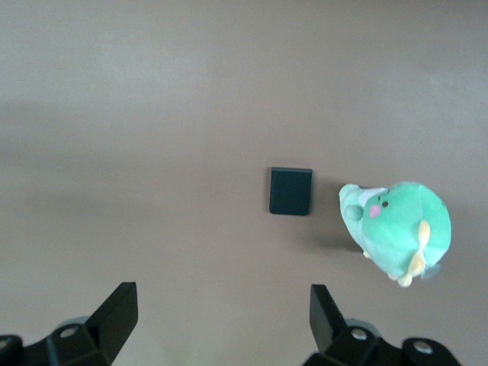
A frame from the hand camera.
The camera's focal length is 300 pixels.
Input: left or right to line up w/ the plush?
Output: right
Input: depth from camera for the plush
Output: approx. 0.355 m
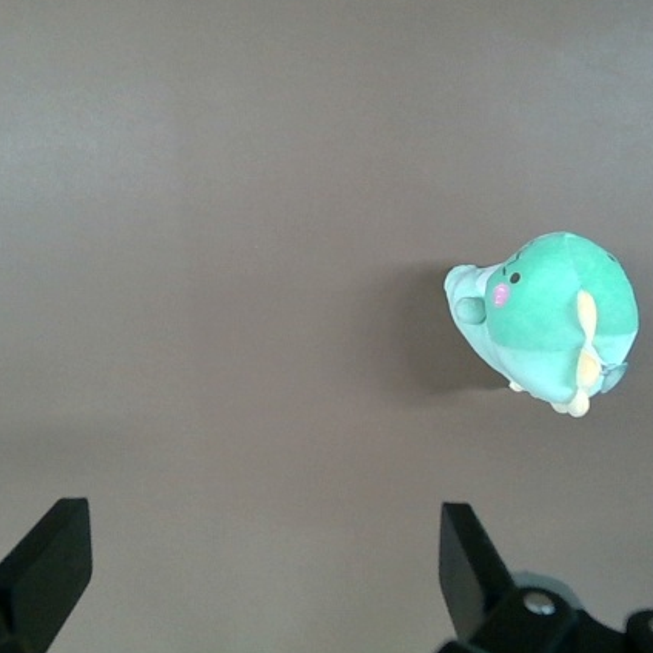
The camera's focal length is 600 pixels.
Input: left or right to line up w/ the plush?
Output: right
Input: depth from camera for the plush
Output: approx. 0.406 m
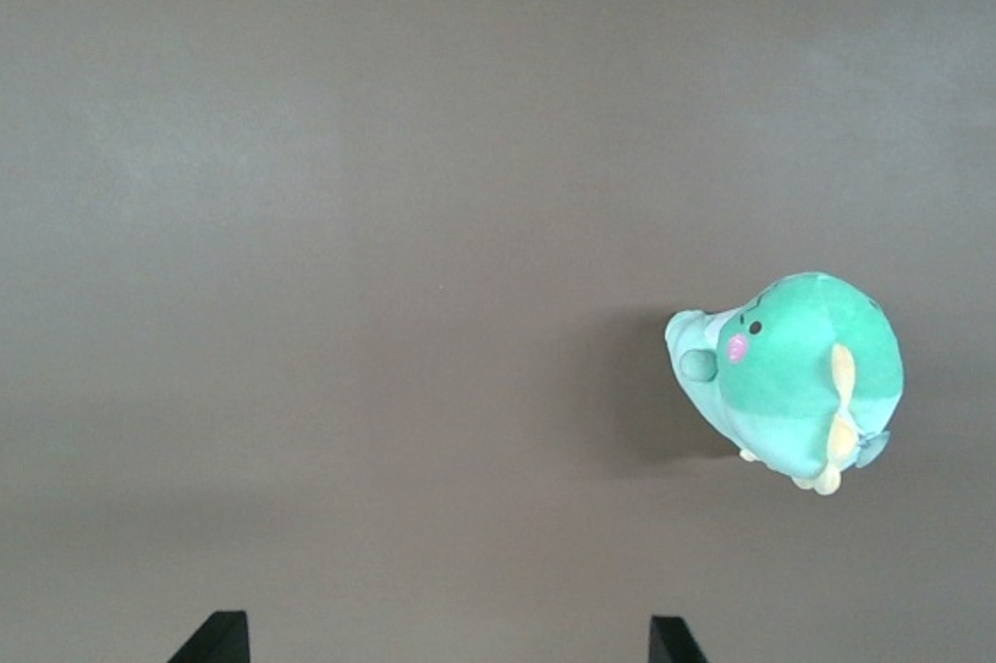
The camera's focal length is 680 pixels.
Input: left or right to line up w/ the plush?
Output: right
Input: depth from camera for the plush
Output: approx. 0.383 m
